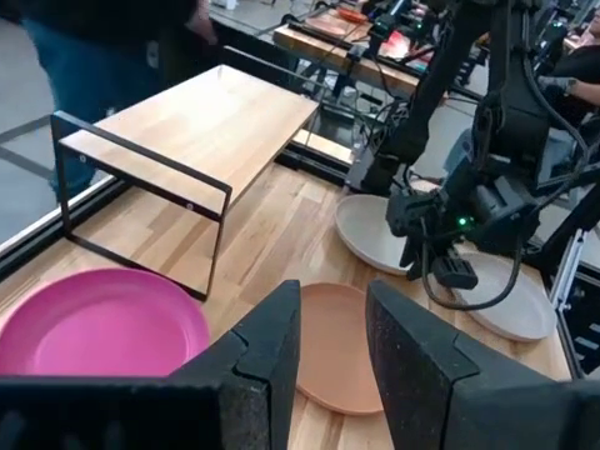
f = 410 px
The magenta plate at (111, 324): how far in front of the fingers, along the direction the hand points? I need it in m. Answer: roughly 0.284 m
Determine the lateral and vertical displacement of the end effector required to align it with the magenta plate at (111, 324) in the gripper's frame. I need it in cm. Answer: left: 22.0 cm, then down: 19.6 cm
